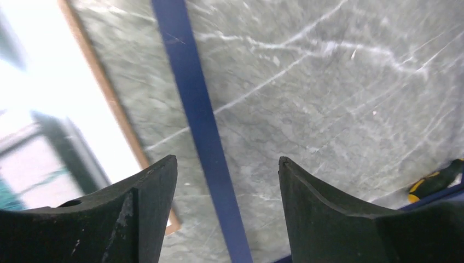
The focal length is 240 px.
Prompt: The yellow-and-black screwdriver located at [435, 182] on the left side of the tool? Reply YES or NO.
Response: NO

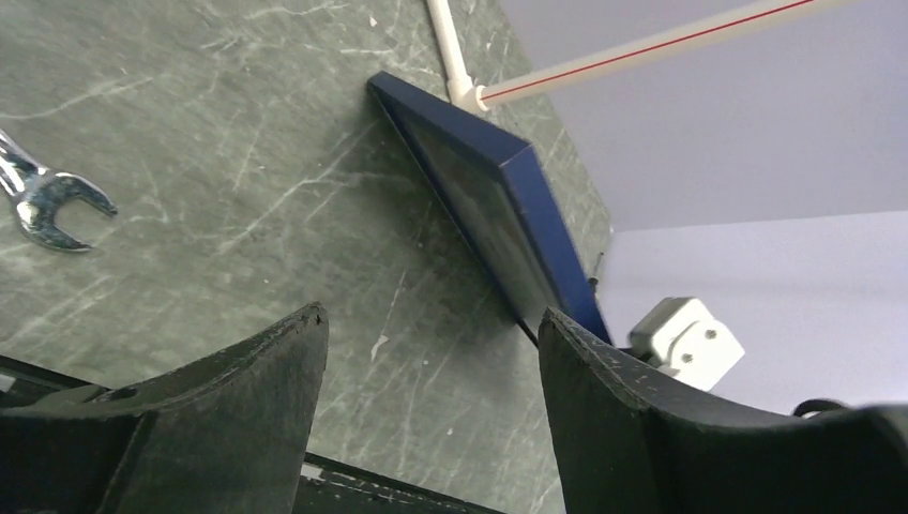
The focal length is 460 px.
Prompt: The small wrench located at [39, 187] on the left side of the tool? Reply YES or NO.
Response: YES

